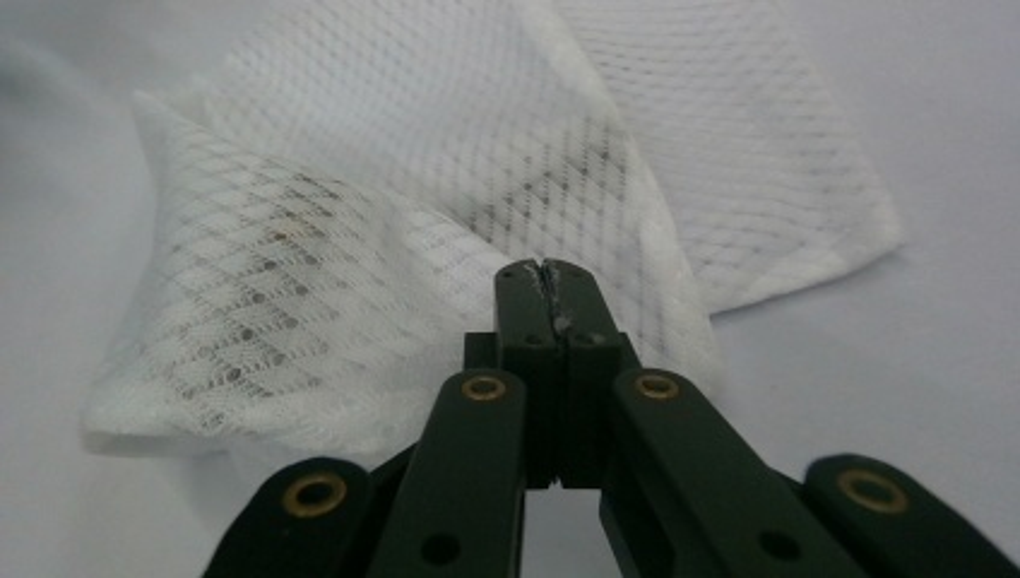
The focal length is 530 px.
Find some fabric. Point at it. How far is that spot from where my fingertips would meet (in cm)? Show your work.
Where the fingertips would meet: at (550, 319), depth ≈ 11.2 cm
Fabric: at (414, 140), depth ≈ 18.4 cm
Forward = object depth − fingertip depth = 18.4 − 11.2 = 7.2 cm
Right of the fingertips ≈ -4.2 cm
Down from the fingertips ≈ -5.8 cm
Straight-line distance = √(forward² + right² + down²) = √(7.2² + (-4.2)² + (-5.8)²) = 10.2 cm
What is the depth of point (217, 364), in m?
0.113
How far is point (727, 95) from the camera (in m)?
0.168
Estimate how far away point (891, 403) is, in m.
0.126
